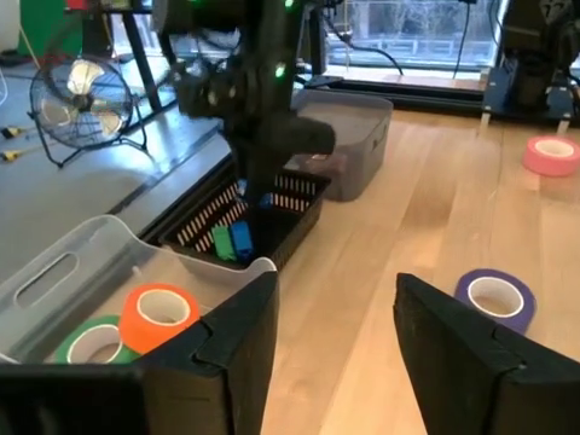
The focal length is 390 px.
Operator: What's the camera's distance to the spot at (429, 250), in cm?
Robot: 40 cm.
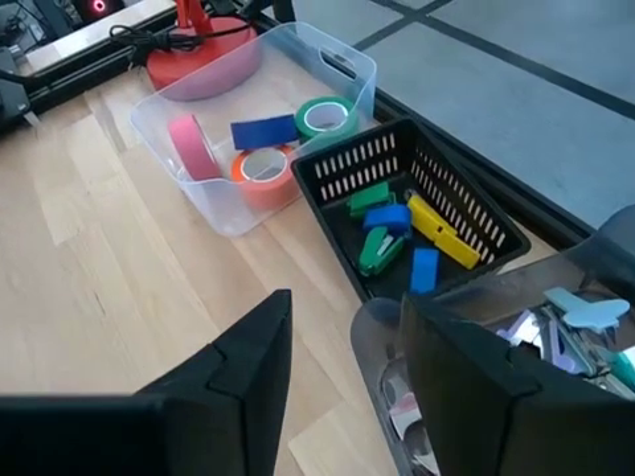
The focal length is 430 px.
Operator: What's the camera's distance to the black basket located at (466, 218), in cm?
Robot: 32 cm.
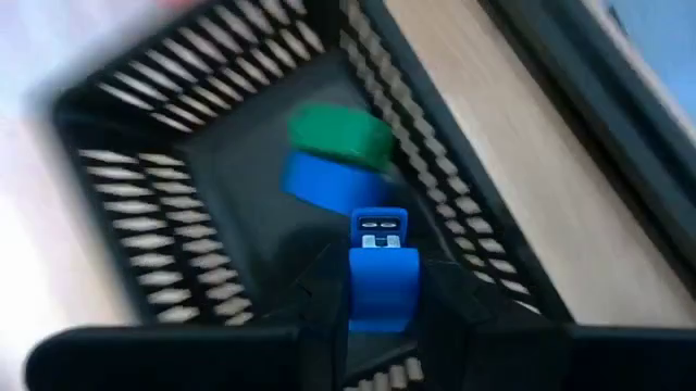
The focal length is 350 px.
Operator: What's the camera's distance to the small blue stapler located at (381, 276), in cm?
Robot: 8 cm.
